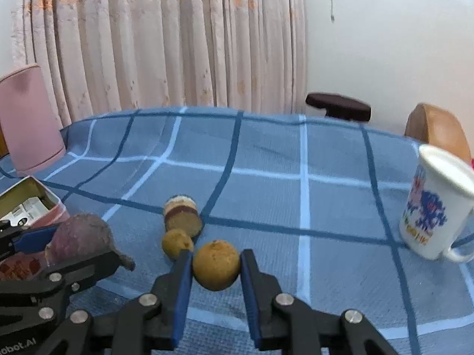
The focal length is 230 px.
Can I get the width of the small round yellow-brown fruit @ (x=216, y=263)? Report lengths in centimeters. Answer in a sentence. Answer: The small round yellow-brown fruit @ (x=216, y=263) has a width of 2.5 cm.
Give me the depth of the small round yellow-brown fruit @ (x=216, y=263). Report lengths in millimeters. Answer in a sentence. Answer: The range from the camera to the small round yellow-brown fruit @ (x=216, y=263) is 107 mm.
